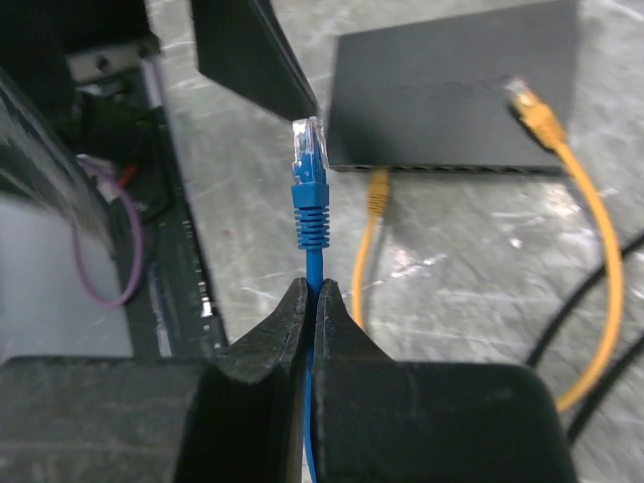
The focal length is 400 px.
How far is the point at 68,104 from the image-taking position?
15.3 centimetres

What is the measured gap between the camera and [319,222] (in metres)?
0.13

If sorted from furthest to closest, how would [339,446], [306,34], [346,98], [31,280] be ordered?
[31,280] → [306,34] → [346,98] → [339,446]

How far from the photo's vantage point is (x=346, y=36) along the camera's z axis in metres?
0.30

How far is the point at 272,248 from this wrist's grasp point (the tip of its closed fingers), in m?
0.20

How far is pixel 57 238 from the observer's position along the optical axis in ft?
1.67

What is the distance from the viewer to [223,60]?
172 mm

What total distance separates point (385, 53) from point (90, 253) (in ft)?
1.33

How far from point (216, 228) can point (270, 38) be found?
25.3cm

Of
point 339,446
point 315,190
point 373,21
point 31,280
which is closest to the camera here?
point 339,446

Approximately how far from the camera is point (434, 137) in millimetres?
258

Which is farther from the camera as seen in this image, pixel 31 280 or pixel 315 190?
pixel 31 280

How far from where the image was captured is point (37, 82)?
0.464 feet

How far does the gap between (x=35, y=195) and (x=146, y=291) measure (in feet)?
1.07

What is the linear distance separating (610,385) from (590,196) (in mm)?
107

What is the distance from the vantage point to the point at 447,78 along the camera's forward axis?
25.6cm

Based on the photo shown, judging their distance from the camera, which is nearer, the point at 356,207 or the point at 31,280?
the point at 356,207

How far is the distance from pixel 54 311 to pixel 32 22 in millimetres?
471

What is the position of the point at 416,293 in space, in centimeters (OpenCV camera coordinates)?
(6.2, 3.8, 28.1)

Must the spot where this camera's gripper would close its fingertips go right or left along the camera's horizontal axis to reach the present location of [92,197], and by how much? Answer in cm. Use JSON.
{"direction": "left", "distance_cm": 6.0}

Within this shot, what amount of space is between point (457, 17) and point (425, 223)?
0.14 metres

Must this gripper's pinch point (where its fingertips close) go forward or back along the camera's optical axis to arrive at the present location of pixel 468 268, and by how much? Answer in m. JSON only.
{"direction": "forward", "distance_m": 0.116}

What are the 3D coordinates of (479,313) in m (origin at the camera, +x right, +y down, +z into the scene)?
(0.099, 0.049, 0.260)

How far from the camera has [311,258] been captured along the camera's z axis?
0.14 m

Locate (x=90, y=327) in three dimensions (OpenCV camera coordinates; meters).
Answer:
(-0.281, 0.103, 0.460)

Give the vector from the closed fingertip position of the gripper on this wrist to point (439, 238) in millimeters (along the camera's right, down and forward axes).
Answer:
(82, -19, 127)
